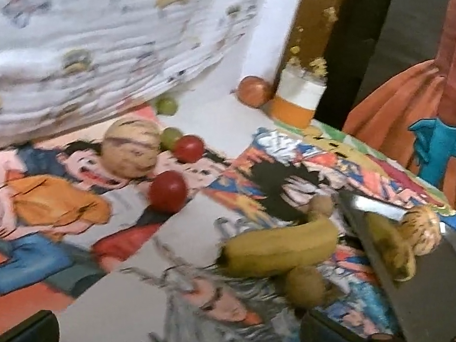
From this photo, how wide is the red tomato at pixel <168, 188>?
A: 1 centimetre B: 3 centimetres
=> B
